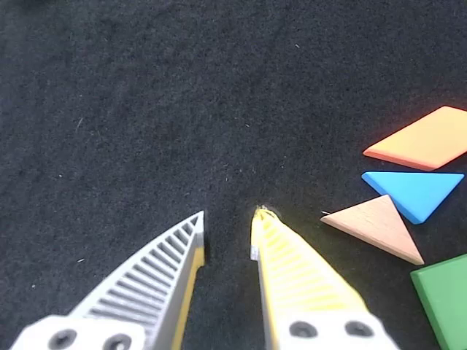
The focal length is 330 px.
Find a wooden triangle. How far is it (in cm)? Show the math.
Pixel: (376, 227)
Endpoints: (370, 243), (391, 200)
Apparent span = √((391 - 370)² + (243 - 200)²) = 48 px
Actual span ≈ 2.2 cm
Depth = focal length · actual span / apparent span = 330 · 2.2 / 48 = 15.1 cm
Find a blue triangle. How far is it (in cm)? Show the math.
Pixel: (416, 191)
Endpoints: (412, 172), (412, 222)
Apparent span = 222 - 172 = 50 px
Actual span ≈ 2.4 cm
Depth = focal length · actual span / apparent span = 330 · 2.4 / 50 = 15.8 cm
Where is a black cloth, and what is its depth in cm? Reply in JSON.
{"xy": [147, 109], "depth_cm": 17.7}
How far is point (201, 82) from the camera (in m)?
0.18
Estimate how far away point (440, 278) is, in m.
0.14
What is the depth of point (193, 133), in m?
0.17
